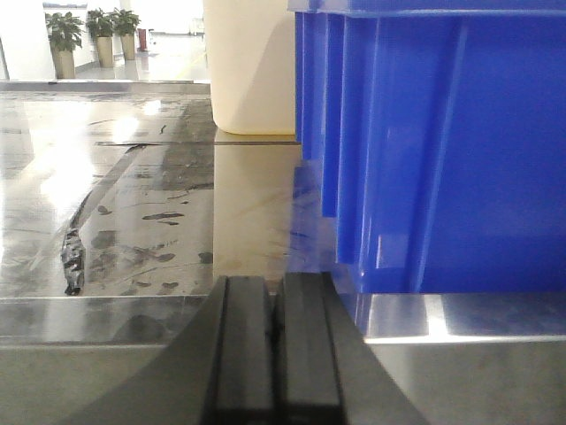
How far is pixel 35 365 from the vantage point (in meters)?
0.20

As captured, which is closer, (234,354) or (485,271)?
(234,354)

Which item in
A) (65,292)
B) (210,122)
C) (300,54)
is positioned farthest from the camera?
(210,122)

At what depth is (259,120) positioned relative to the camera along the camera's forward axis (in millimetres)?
576

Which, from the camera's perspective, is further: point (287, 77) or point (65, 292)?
point (287, 77)

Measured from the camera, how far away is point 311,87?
1.341ft

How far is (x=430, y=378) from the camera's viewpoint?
20.8 cm

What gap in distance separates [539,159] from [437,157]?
0.170 feet

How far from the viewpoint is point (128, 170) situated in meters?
0.46

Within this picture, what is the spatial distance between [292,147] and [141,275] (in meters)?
0.30

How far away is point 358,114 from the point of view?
22.8 cm

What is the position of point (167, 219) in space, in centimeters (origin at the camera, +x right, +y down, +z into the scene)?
(-8.5, 2.1, 35.4)

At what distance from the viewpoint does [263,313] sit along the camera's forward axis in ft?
0.32

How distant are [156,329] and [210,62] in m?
0.42

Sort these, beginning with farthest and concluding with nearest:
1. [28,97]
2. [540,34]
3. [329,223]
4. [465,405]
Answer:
[28,97], [329,223], [465,405], [540,34]

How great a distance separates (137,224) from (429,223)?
222 millimetres

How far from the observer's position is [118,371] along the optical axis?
20.2 centimetres

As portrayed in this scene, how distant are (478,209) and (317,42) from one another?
201mm

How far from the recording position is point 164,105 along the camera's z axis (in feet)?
2.54

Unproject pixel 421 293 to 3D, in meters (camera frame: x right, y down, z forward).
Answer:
(0.082, 0.055, 0.241)

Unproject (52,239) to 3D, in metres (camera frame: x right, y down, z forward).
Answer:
(-0.161, 0.034, 0.322)

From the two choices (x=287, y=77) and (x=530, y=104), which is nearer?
(x=530, y=104)

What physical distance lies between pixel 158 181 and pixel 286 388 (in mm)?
382
